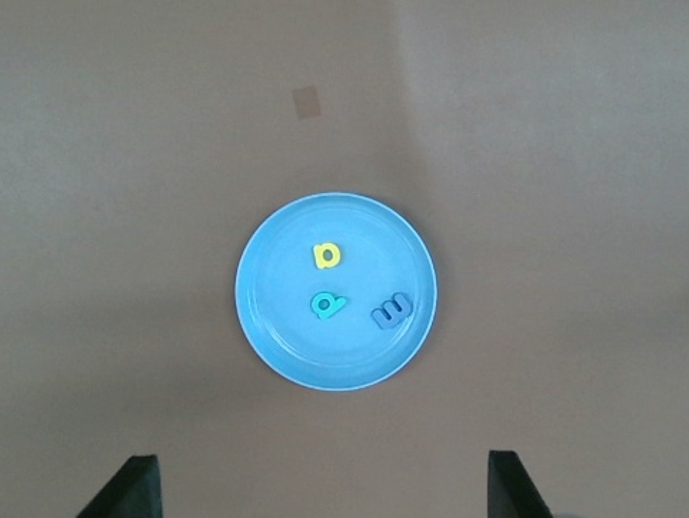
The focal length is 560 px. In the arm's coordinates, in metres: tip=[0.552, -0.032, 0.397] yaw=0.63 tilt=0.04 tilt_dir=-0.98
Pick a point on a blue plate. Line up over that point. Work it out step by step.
Blue plate: pixel (336, 279)
Where the gripper would land: (352, 263)
Offset right in the image ~ -0.017 m
Offset up in the image ~ -0.016 m
Image right, in the arm's axes = (cos(yaw), sin(yaw)) = (cos(0.63), sin(0.63)) = (0.808, 0.589)
Image up, in the arm's axes = (-sin(yaw), cos(yaw)) = (-0.589, 0.808)
Move = offset right * image right + offset up * image up = -0.017 * (0.808, 0.589) + (-0.016) * (-0.589, 0.808) = (-0.004, -0.023) m
Target = tip + move = (0.552, -0.032) + (-0.004, -0.023) = (0.548, -0.055) m
Length of the move = sqrt((-0.004)**2 + (-0.023)**2) = 0.023 m
Lined up before the move (within 0.02 m)? 0.023 >= 0.02, so no
